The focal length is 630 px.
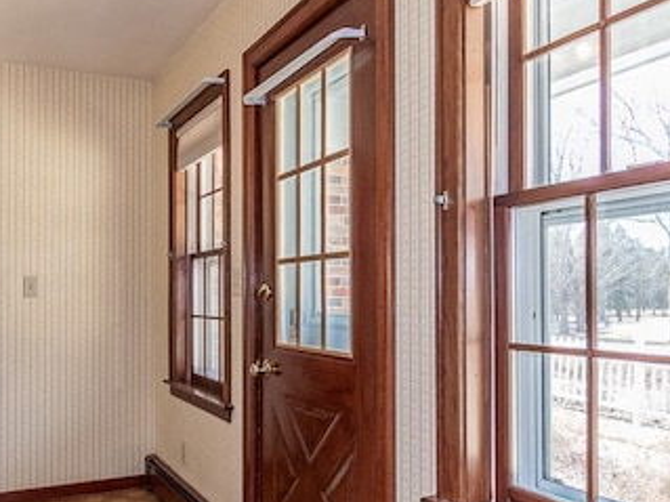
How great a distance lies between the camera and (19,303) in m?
3.69

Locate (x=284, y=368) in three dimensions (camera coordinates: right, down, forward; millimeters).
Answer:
(-203, 465, 2441)

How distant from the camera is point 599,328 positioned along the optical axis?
1394 mm

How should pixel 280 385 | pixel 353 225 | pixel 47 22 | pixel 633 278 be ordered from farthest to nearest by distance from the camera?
pixel 47 22
pixel 280 385
pixel 353 225
pixel 633 278

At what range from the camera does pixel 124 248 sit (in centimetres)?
406

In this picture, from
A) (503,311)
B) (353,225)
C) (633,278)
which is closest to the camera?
(633,278)

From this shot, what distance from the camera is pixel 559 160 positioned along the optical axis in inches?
60.8

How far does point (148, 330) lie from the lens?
13.4 feet

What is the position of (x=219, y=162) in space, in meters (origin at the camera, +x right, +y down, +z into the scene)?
(-0.61, -0.45, 3.30)

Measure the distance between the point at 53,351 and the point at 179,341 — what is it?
85 cm

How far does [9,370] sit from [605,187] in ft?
11.4

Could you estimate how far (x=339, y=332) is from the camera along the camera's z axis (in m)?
2.20

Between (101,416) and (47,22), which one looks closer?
(47,22)

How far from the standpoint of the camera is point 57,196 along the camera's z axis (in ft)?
12.7

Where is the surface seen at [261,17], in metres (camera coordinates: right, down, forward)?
(-0.32, -0.96, 2.75)

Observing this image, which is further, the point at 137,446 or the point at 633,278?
the point at 137,446

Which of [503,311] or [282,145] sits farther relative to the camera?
[282,145]

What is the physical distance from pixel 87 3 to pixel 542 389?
273 centimetres

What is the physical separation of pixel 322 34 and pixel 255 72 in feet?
1.72

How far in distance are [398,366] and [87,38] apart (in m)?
2.70

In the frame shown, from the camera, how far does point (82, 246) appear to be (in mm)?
3926

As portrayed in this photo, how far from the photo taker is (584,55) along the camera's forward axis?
1487mm

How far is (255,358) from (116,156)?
6.81 feet
